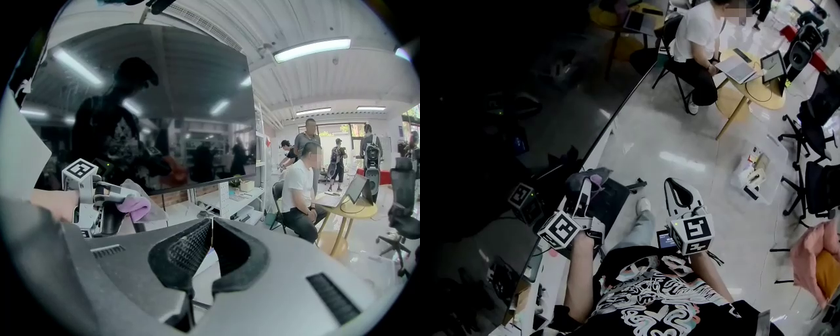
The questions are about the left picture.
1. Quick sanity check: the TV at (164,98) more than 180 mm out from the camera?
Yes.
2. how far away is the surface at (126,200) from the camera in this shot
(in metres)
Approx. 0.159 m.
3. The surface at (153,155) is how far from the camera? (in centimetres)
Approx. 25.6 cm.
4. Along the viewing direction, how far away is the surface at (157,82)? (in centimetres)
Approx. 22.7 cm.
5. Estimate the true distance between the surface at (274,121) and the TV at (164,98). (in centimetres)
Approx. 473.7 cm.
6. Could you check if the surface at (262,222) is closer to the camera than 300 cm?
Yes.
